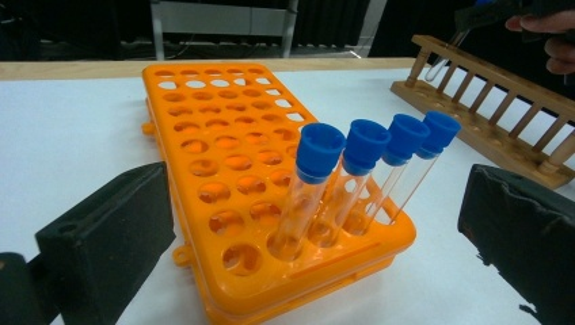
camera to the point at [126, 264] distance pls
About 6.7 centimeters from the camera.
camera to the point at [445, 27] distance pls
About 117.5 centimeters from the camera.
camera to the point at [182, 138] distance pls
About 19.9 centimeters from the camera.
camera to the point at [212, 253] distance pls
About 13.8 centimeters from the camera.
